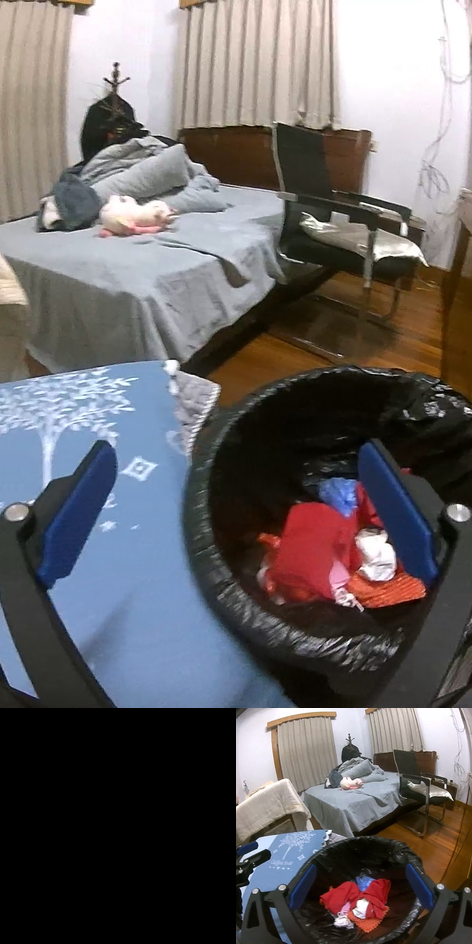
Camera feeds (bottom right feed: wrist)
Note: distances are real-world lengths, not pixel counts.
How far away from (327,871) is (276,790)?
71.5cm

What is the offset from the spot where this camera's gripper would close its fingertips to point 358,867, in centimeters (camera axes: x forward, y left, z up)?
(26.7, -0.5, -10.8)

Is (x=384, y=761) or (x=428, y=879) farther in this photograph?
(x=384, y=761)

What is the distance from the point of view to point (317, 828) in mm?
1695

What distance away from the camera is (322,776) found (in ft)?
8.675

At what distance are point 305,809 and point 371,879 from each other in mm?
718

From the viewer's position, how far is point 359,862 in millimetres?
394

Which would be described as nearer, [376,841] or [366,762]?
[376,841]

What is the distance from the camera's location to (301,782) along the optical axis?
2.379m

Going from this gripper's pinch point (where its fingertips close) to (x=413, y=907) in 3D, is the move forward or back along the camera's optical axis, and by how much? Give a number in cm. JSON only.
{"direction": "forward", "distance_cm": 2.3}

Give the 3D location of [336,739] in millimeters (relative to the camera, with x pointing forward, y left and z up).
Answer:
(2395, 542, 2442)

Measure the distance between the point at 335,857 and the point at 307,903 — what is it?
183 mm

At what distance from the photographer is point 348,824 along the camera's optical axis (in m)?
0.897

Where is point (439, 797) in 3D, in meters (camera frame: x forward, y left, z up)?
(0.796, -0.792, 0.285)

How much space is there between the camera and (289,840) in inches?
18.57

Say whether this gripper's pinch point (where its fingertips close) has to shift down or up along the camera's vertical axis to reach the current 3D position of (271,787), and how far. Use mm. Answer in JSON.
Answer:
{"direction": "up", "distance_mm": 335}

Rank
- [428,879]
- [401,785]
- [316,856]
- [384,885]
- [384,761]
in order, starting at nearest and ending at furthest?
[428,879] → [384,885] → [316,856] → [401,785] → [384,761]

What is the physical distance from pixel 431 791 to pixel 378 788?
564mm

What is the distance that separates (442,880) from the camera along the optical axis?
0.579 meters

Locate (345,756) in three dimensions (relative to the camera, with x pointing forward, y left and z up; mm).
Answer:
(2692, 255, 1969)

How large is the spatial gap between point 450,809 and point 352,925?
2.274 metres

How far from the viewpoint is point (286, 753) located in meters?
1.849

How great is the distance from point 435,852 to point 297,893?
44.61 inches

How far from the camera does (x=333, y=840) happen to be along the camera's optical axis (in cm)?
51.9

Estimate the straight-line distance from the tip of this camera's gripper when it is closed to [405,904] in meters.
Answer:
0.184

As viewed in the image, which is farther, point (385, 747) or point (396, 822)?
point (385, 747)

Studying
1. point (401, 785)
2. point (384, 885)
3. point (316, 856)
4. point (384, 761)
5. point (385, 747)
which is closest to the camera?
point (384, 885)
